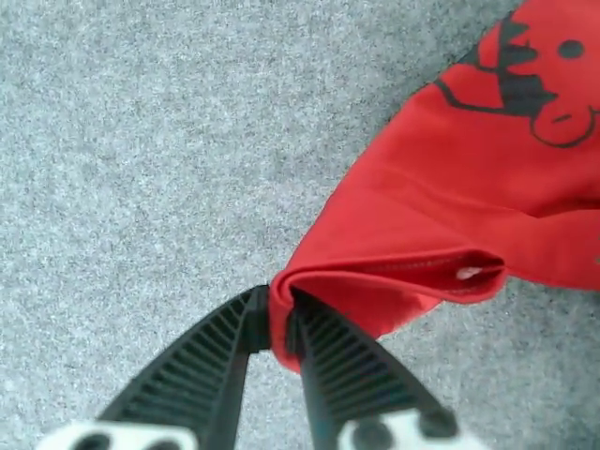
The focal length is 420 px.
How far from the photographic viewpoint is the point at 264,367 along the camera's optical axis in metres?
0.278

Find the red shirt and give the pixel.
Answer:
[450, 187]

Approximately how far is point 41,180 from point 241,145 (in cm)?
14.6

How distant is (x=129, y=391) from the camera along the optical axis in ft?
0.281

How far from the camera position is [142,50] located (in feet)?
0.892

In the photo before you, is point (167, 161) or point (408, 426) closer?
point (408, 426)

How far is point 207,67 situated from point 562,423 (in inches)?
11.84

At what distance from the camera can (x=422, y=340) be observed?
10.11 inches

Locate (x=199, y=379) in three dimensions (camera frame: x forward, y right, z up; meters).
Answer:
(0.091, -0.021, -0.033)

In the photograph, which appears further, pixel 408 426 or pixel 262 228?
pixel 262 228

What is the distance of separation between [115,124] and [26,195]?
8.5cm

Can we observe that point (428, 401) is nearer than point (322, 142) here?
Yes

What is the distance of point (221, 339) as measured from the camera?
10.5 centimetres

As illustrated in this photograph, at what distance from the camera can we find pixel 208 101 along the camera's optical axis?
26.7cm

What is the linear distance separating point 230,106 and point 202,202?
6.3 cm

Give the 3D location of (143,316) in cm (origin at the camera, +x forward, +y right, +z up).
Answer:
(29.1, -10.6, -6.2)

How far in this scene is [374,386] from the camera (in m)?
0.088

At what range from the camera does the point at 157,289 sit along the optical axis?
11.30 inches
